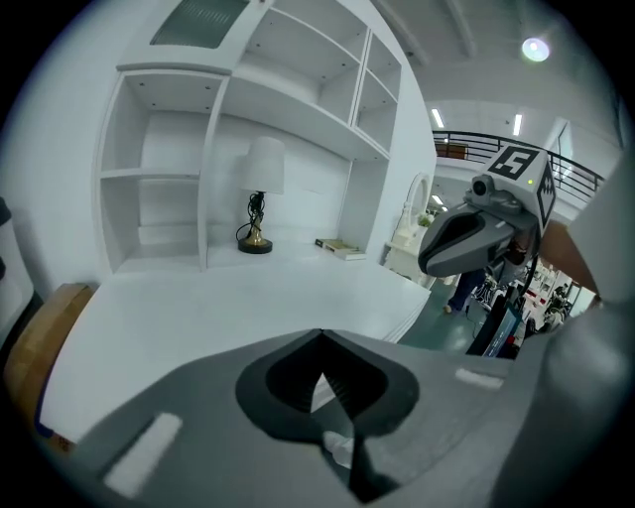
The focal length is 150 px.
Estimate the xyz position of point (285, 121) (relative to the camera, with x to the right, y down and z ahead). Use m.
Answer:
(-0.124, -0.495, 0.432)

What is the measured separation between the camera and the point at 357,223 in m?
0.789

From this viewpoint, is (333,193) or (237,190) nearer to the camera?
(237,190)

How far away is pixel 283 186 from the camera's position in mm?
482

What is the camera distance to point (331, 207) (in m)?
0.830

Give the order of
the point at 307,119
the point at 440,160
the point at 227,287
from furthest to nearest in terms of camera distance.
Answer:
the point at 440,160 > the point at 307,119 > the point at 227,287

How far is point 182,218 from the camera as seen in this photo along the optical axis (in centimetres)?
43.1

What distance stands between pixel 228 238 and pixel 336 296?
477 mm

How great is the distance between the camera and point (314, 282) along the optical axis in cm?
42.4

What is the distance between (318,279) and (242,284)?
215 millimetres

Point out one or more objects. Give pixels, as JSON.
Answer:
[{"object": "railing", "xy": [466, 147]}]

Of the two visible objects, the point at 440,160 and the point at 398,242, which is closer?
the point at 398,242

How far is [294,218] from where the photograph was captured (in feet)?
2.350

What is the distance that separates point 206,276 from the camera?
331 mm

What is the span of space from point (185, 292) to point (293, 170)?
0.615 meters

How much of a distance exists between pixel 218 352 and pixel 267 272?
0.874 feet

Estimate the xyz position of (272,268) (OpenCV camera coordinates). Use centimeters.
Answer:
(-14.3, 3.7, 44.6)

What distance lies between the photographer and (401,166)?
1081 mm
